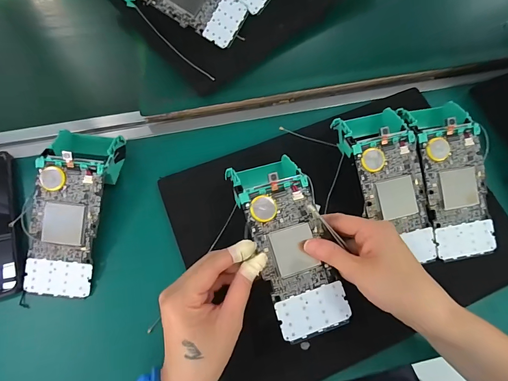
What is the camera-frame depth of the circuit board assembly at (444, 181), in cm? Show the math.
Edges: (435, 106), (478, 255)
Physical size across the view ~ 16.7 cm
Size in pixels = sqrt((478 - 435)**2 + (255 - 106)**2) = 155 px
Focal length ~ 310 px
Depth = focal length * physical size / size in pixels = 310 * 16.7 / 155 = 33.4 cm
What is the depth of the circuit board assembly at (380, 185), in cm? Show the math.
Edges: (368, 115), (424, 262)
Physical size across the view ~ 16.8 cm
Size in pixels = sqrt((424 - 368)**2 + (262 - 115)**2) = 157 px
Depth = focal length * physical size / size in pixels = 310 * 16.8 / 157 = 33.2 cm
